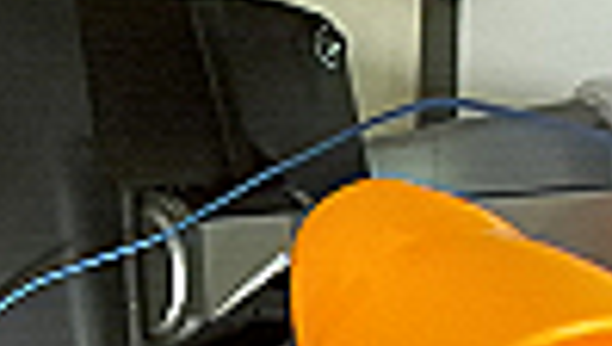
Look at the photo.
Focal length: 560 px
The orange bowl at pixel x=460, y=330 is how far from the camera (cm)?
11.4 cm.
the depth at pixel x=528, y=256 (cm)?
13.1 cm.
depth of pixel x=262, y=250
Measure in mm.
409 mm.
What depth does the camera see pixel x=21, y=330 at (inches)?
15.3 in.
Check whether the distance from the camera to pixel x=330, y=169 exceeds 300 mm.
Yes.
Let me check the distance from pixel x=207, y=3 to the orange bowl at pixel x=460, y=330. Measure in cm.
60.9 cm.
